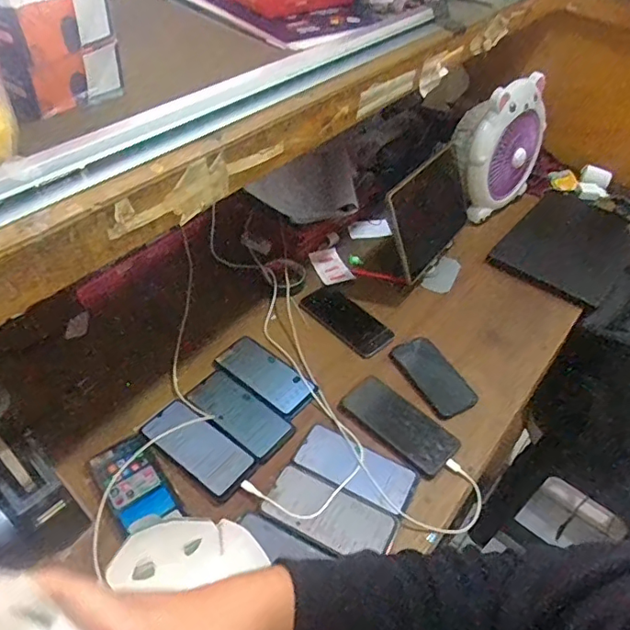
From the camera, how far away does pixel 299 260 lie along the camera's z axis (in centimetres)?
99.9

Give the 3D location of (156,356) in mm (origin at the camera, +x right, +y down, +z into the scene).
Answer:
(-236, 62, 815)

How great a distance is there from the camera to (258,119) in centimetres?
59.5

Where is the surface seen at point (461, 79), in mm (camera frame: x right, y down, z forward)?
(275, -442, 1025)

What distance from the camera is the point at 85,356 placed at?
0.777 m

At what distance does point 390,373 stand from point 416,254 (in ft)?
0.847

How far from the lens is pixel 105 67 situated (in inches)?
23.50

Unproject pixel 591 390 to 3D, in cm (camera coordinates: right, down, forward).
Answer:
(55.7, 15.2, 109.9)

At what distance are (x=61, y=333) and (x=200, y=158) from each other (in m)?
0.382

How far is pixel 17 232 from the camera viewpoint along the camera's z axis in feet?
1.416

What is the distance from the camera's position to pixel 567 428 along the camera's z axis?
3.755 feet

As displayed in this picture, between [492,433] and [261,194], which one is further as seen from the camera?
[261,194]

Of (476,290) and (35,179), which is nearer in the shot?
(35,179)

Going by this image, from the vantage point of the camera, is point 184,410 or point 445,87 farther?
point 445,87

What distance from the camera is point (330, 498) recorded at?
0.695 metres

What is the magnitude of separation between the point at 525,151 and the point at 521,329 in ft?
1.297

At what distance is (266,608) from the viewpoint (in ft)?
0.992

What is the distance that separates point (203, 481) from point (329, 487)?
0.534ft

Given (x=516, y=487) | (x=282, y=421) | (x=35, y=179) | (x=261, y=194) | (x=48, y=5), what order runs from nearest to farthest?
1. (x=35, y=179)
2. (x=48, y=5)
3. (x=282, y=421)
4. (x=261, y=194)
5. (x=516, y=487)

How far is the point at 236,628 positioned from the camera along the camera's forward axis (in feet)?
0.947

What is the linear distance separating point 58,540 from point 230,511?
19.9cm

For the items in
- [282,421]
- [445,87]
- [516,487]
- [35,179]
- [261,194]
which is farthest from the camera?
[516,487]

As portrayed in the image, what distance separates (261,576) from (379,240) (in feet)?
2.498
